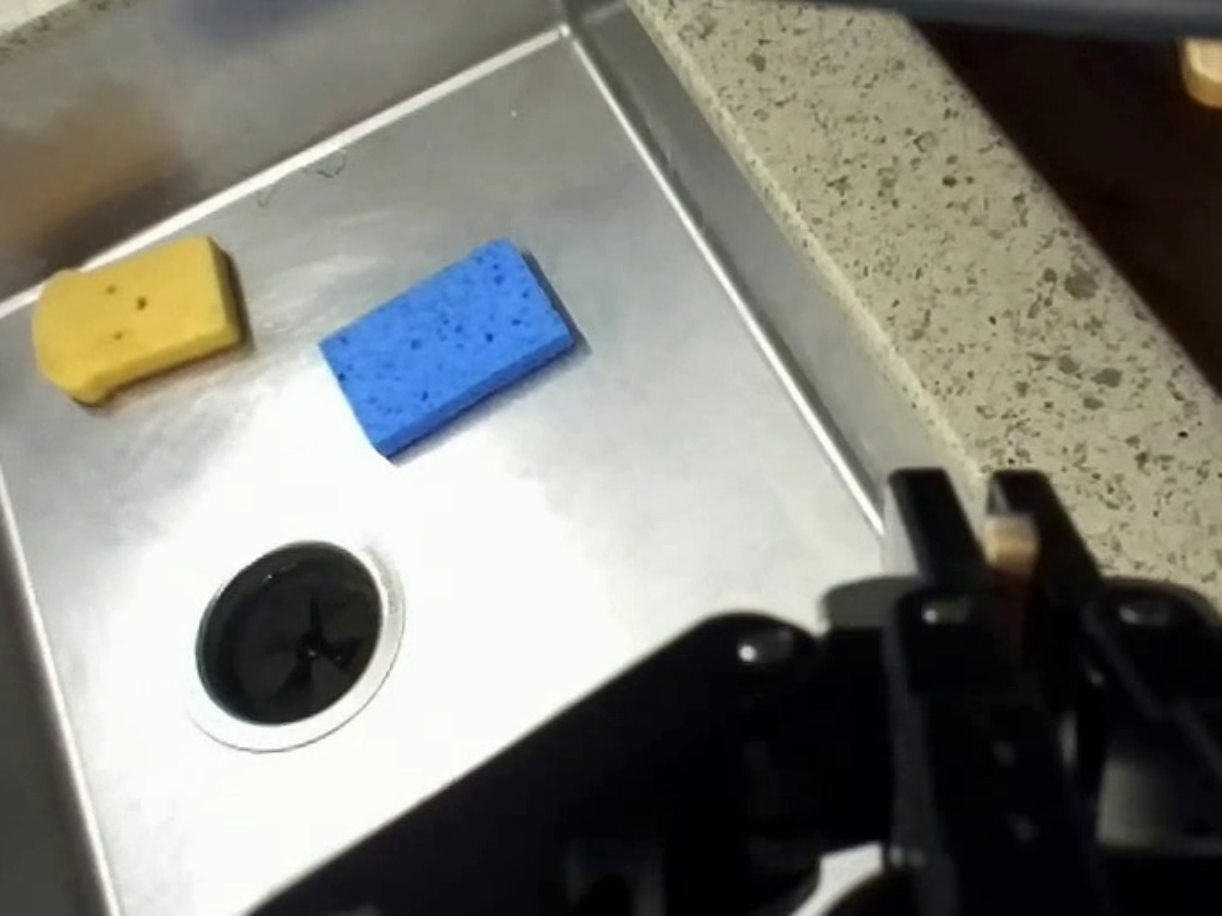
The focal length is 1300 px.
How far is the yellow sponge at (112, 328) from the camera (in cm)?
66.9
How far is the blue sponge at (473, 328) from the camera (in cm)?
63.8
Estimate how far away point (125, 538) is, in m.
0.647
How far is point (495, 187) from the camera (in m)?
0.706
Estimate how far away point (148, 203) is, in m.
0.706
